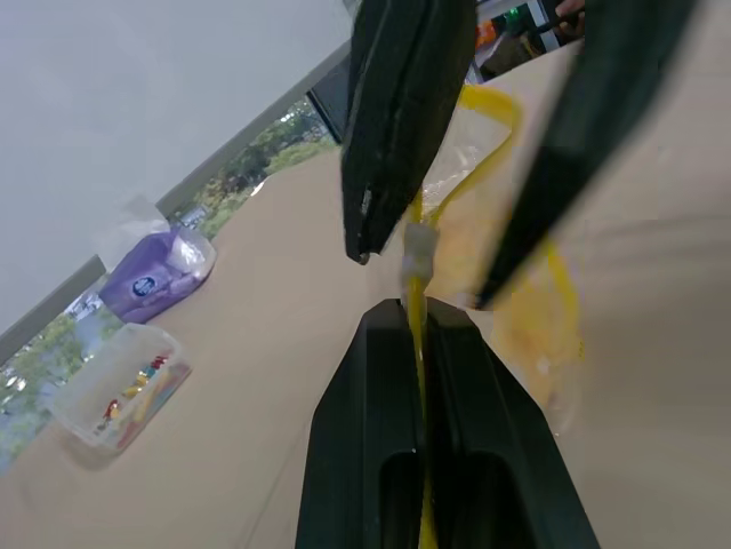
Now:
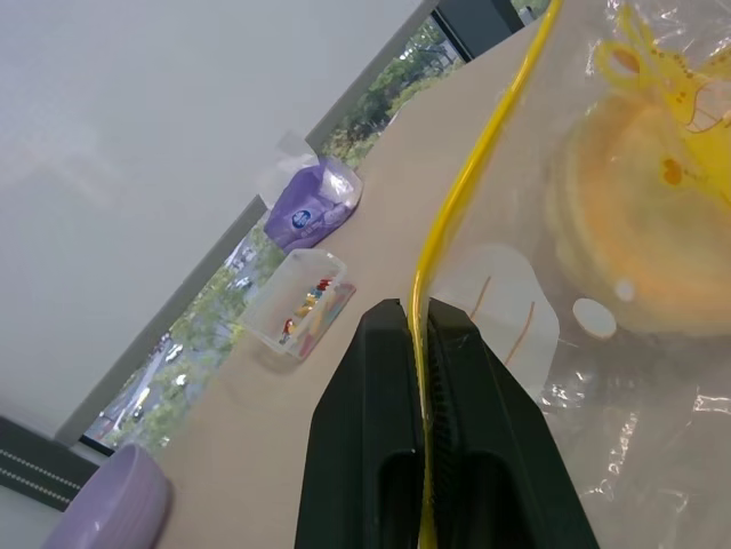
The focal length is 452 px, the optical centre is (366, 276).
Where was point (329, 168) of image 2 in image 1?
[181, 236]
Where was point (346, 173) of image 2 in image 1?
[200, 242]
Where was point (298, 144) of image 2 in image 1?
[148, 209]
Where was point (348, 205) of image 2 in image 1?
[198, 276]
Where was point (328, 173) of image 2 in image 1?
[179, 241]
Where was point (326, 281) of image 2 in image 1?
[161, 359]
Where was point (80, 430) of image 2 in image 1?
out of view
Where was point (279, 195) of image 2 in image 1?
[121, 258]
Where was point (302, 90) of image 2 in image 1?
[163, 149]
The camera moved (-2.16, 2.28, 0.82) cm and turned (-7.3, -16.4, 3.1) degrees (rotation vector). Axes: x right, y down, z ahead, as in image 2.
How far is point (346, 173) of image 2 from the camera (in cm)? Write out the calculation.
In image 1: (200, 242)
Lens distortion: small
Without the rotation = (200, 242) rotated by (7.3, 16.4, -3.1) degrees = (332, 192)
Shift in y = 192 - 173 = 19 px
Pixels from centre = 192 - 276 = -84 px
Depth = (focal length · move down - pixels from centre · move ahead) / shift = (452 · 2.28 - (-84) · 0.82) / 19 = (1030.56 - (-68.88)) / 19 = 1099.44 / 19 = 57.9 cm
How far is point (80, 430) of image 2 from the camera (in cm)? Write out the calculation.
In image 1: out of view, so can't triangulate
Depth ≈ 57.7 cm
